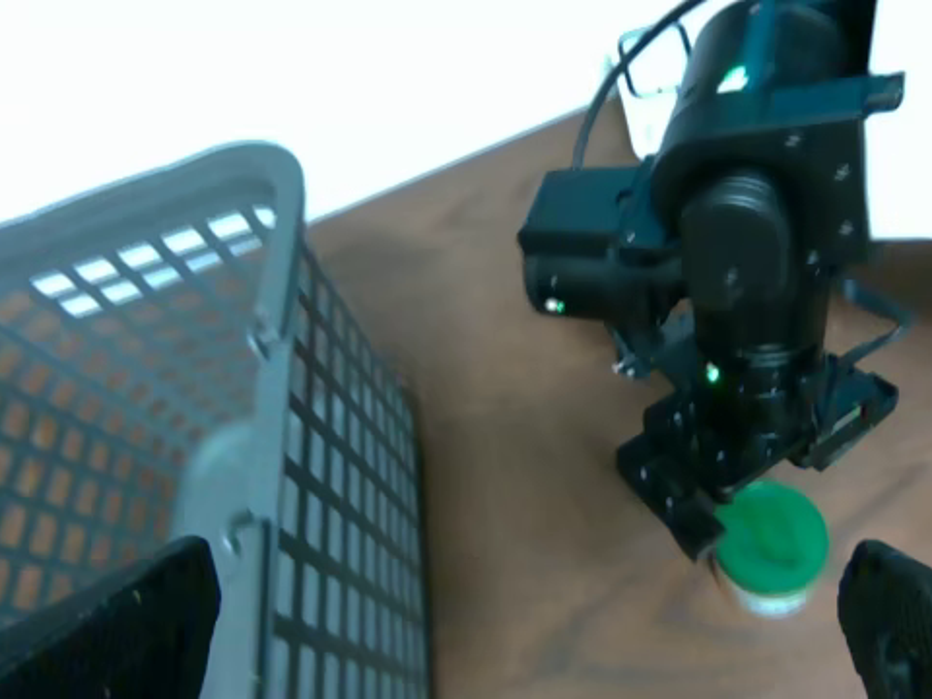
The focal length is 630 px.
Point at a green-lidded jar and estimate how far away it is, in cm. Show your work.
Position in the image: (769, 554)
Endpoints: (727, 577), (821, 516)
Span in the image = √((821 - 727)² + (577 - 516)²) = 112 px
Physical span ≈ 6.7 cm
Depth = focal length × physical span / span in the image = 630 × 6.7 / 112 = 37.7 cm
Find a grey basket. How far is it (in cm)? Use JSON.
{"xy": [152, 395], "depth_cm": 53.2}
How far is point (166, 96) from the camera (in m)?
0.625
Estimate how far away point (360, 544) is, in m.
0.357
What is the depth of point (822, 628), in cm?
41.3
